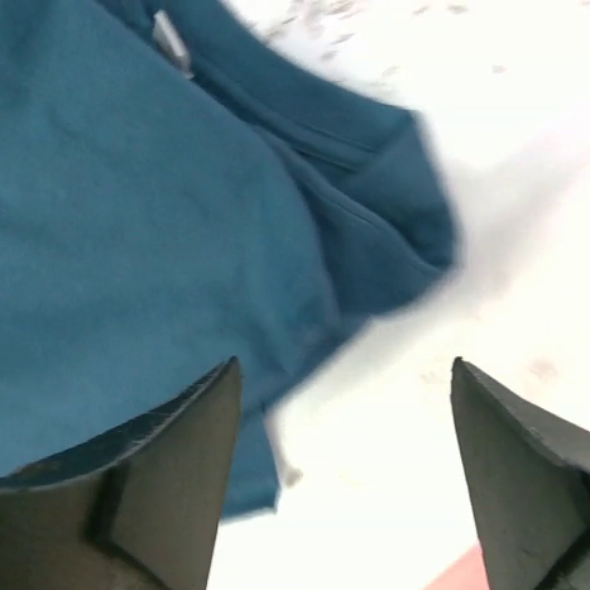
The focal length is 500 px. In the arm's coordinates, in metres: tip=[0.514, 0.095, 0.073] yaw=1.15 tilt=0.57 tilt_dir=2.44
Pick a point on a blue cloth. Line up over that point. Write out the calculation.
Blue cloth: at (156, 226)
Where the gripper would land: (328, 331)
Error right in the image: about -0.059 m
Error up in the image: about 0.038 m
Image right, in the arm's axes = (cos(yaw), sin(yaw)) = (cos(1.15), sin(1.15)) = (0.408, 0.913)
Image up, in the arm's axes = (-sin(yaw), cos(yaw)) = (-0.913, 0.408)
Move = error right * image right + error up * image up = -0.059 * (0.408, 0.913) + 0.038 * (-0.913, 0.408) = (-0.059, -0.038) m
Target = tip + move = (0.514, 0.095) + (-0.059, -0.038) = (0.455, 0.057) m
Distance to move = sqrt((-0.059)^2 + (-0.038)^2) = 0.070 m
Lined up before moving (within 0.02 m)? 0.070 >= 0.02, so no
